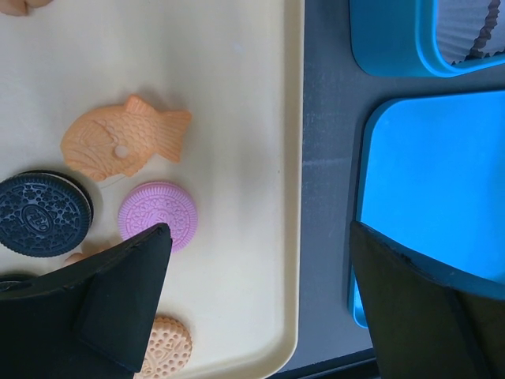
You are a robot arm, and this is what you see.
Is the right half of the image free of the round black cookie at (x=46, y=207)? yes
If I tell someone standing where the camera is to look right of the pink cookie at (x=156, y=201) to find the round black cookie at (x=46, y=207), is that correct advice? no
If the photo were flipped upside down, which of the fish-shaped orange cookie at (x=111, y=141) or the round black cookie at (x=46, y=207) would end up nearer the top edge? the round black cookie
